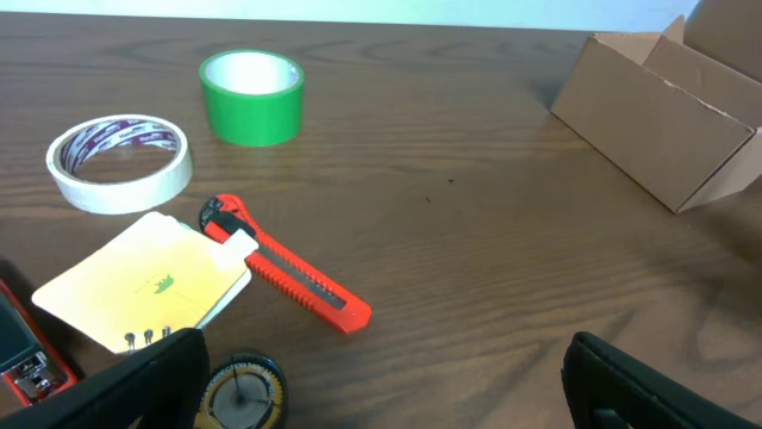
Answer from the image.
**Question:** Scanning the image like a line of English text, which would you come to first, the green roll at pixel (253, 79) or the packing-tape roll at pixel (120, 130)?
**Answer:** the packing-tape roll

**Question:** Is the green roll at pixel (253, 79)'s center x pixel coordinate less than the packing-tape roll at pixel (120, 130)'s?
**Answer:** no

